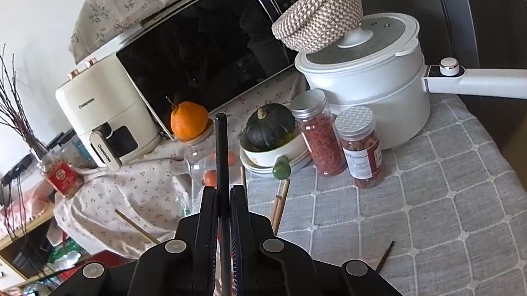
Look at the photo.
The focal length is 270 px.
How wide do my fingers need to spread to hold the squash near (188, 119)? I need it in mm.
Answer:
80 mm
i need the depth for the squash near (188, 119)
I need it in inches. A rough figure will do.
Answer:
20 in
